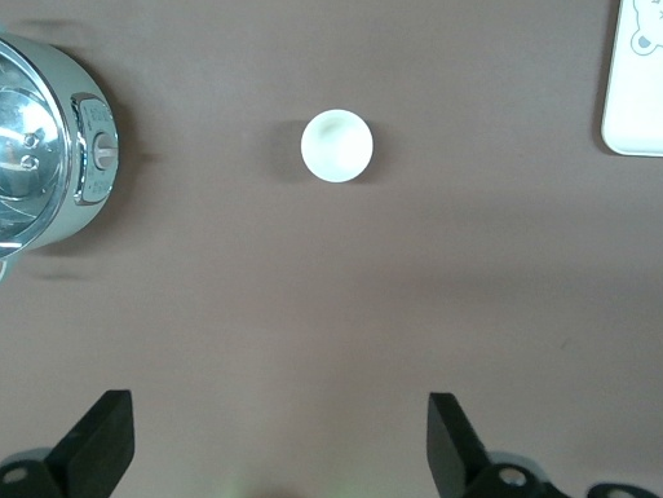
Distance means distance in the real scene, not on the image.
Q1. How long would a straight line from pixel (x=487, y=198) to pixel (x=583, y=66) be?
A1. 19.0 cm.

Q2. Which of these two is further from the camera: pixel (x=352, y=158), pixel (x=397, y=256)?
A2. Pixel (x=397, y=256).

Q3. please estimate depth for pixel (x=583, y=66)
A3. 59.9 cm.

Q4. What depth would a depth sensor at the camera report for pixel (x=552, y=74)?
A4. 60.1 cm.

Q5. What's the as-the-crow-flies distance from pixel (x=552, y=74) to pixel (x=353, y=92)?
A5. 23.9 cm.

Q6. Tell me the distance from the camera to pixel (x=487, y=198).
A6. 63.4 cm.

